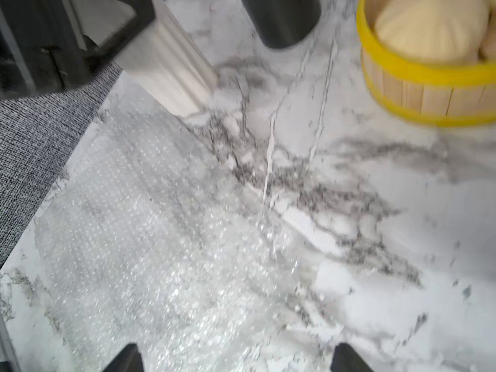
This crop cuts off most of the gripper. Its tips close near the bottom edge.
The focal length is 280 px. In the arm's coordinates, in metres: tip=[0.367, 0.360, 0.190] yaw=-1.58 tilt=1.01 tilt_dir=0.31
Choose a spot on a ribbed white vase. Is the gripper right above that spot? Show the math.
Ribbed white vase: at (175, 75)
Going straight down, the gripper lands at: (330, 361)
Offset right in the picture ≈ -0.071 m
Offset up in the picture ≈ 0.191 m
Picture right, in the arm's axes = (cos(yaw), sin(yaw)) = (cos(-1.58), sin(-1.58)) = (-0.009, -1.000)
Picture up, in the arm's axes = (-sin(yaw), cos(yaw)) = (1.000, -0.009)
Move = offset right × picture right + offset up × picture up = -0.071 × (-0.009, -1.000) + 0.191 × (1.000, -0.009) = (0.192, 0.069) m
New position = tip + move = (0.367, 0.360) + (0.192, 0.069) = (0.559, 0.429) m
Distance to move = √(0.192² + 0.069²) = 0.204 m
Lined up (within 0.02 m)? 0.204 ≥ 0.02, so no
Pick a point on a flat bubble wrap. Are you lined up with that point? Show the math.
Flat bubble wrap: at (159, 254)
Going straight down, the gripper lands at: (330, 361)
Offset right in the picture ≈ -0.194 m
Offset up in the picture ≈ 0.108 m
Picture right, in the arm's axes = (cos(yaw), sin(yaw)) = (cos(-1.58), sin(-1.58)) = (-0.009, -1.000)
Picture up, in the arm's axes = (-sin(yaw), cos(yaw)) = (1.000, -0.009)
Move = offset right × picture right + offset up × picture up = -0.194 × (-0.009, -1.000) + 0.108 × (1.000, -0.009) = (0.110, 0.193) m
New position = tip + move = (0.367, 0.360) + (0.110, 0.193) = (0.477, 0.553) m
Distance to move = √(0.110² + 0.193²) = 0.222 m
Lined up (within 0.02 m)? 0.222 ≥ 0.02, so no
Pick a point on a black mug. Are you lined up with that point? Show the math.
Black mug: at (274, 1)
Going straight down, the gripper lands at: (330, 361)
Offset right in the picture ≈ 0.002 m
Offset up in the picture ≈ 0.321 m
Picture right, in the arm's axes = (cos(yaw), sin(yaw)) = (cos(-1.58), sin(-1.58)) = (-0.009, -1.000)
Picture up, in the arm's axes = (-sin(yaw), cos(yaw)) = (1.000, -0.009)
Move = offset right × picture right + offset up × picture up = 0.002 × (-0.009, -1.000) + 0.321 × (1.000, -0.009) = (0.321, -0.005) m
New position = tip + move = (0.367, 0.360) + (0.321, -0.005) = (0.688, 0.355) m
Distance to move = √(0.321² + (-0.005)²) = 0.321 m
Lined up (within 0.02 m)? 0.321 ≥ 0.02, so no
